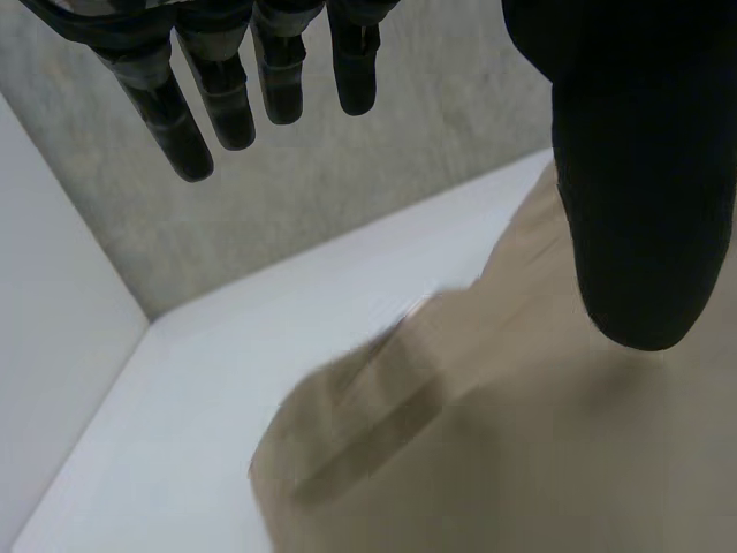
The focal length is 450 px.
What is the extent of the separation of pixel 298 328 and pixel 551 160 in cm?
49.6

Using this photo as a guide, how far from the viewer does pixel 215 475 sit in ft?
1.06

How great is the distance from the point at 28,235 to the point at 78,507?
35.4 centimetres

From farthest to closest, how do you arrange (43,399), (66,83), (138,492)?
(66,83)
(43,399)
(138,492)

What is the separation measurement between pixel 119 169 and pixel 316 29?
35.8 centimetres

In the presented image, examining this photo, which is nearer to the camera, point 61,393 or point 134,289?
point 61,393

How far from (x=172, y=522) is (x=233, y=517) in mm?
49

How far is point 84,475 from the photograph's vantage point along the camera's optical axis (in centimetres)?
39.9

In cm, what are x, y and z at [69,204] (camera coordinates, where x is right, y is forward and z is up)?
(-44.2, 66.1, 11.2)

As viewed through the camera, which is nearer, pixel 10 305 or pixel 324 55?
pixel 10 305

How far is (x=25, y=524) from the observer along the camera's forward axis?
0.37 metres

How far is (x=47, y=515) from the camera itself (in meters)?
0.37

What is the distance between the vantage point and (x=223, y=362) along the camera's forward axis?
0.49m

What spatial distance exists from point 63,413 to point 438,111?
65.0cm

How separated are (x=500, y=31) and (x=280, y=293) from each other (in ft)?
1.74

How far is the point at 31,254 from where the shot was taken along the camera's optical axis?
53.9 centimetres

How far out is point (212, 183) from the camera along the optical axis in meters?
0.70

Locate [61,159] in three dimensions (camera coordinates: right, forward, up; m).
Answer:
(-0.449, 0.653, 0.176)

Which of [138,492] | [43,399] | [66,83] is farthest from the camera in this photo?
[66,83]

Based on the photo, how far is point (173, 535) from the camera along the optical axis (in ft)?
0.94

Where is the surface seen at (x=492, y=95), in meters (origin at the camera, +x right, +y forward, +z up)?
(0.200, 0.733, 0.302)

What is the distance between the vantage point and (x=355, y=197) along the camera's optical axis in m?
0.75
